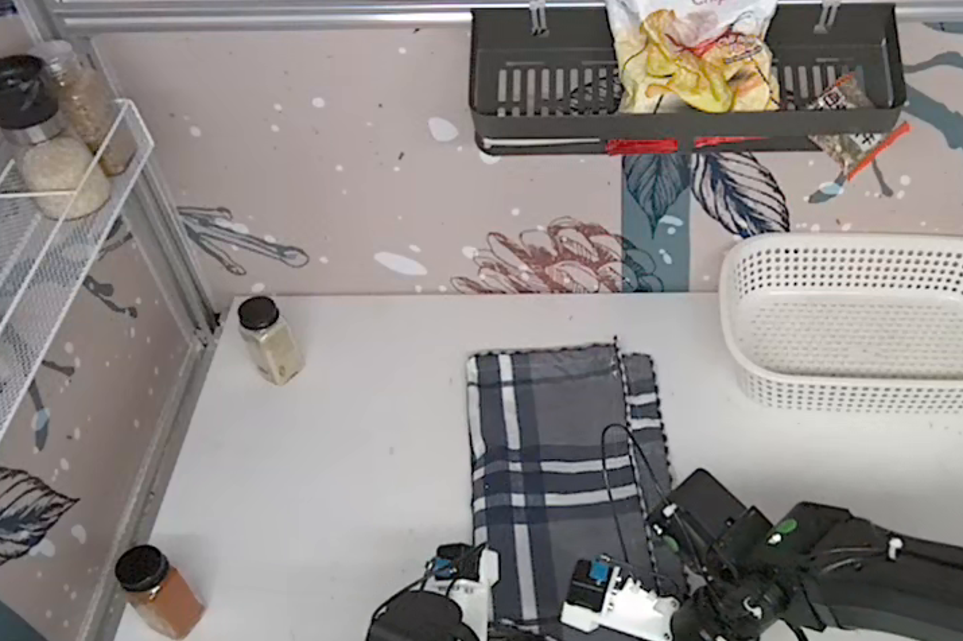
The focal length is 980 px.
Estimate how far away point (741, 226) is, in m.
1.210
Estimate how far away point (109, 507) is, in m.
1.108
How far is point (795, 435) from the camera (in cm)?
110.6
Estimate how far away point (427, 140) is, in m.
1.109
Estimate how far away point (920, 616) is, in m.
0.583
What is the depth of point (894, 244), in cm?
119.6
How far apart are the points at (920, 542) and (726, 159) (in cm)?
64.8
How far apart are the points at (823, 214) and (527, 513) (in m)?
0.518
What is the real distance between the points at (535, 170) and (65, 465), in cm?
59.4
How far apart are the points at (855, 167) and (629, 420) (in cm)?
37.6
